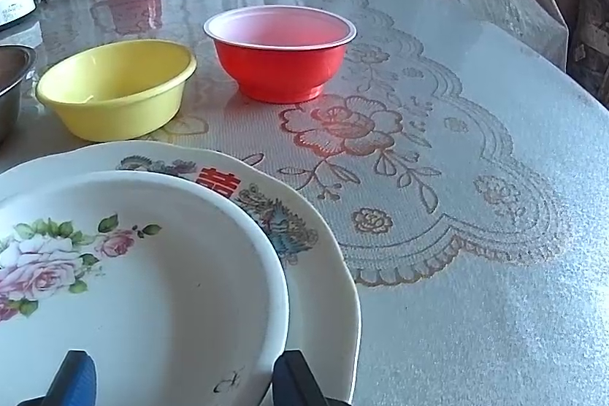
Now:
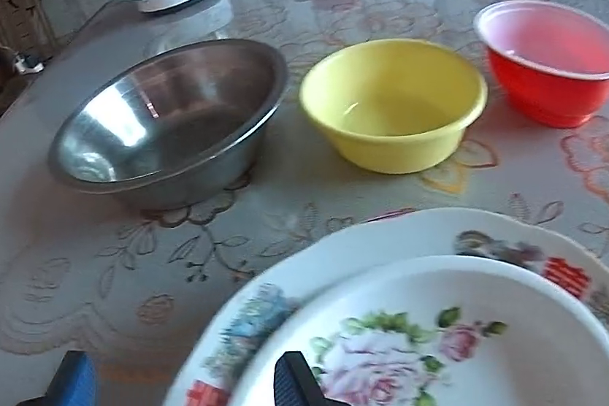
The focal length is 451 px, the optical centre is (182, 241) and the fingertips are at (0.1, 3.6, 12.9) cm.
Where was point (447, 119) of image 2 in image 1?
[149, 87]
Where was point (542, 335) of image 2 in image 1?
[192, 232]
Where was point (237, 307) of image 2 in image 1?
out of view
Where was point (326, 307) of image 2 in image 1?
out of view
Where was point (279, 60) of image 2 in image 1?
[30, 57]
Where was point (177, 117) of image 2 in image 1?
out of view
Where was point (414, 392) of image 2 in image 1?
[70, 280]
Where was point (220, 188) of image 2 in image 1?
out of view
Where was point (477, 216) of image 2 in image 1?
[143, 145]
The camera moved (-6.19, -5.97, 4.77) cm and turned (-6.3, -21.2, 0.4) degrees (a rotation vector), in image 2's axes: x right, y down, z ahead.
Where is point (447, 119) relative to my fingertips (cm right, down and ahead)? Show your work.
Match in image 1: (149, 87)
Lens distortion: too large to triangulate
Estimated depth ≈ 23.3 cm
Right of the camera ≈ 16.2 cm
Down from the camera ≈ -7.4 cm
From the fingertips = (right, down, depth) - fingertips = (16.2, -7.4, 23.3) - (0.1, 3.6, 12.9) = (16.1, -11.0, 10.4) cm
Between the fingers? no
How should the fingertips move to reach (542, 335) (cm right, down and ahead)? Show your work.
Match in image 1: (192, 232)
Lens distortion: too large to triangulate
Estimated depth ≈ 12.6 cm
Right of the camera ≈ 13.5 cm
Down from the camera ≈ 3.5 cm
From the fingertips = (right, down, depth) - fingertips = (13.5, 3.5, 12.6) - (0.1, 3.6, 12.9) = (13.4, -0.1, -0.3) cm
Between the fingers? no
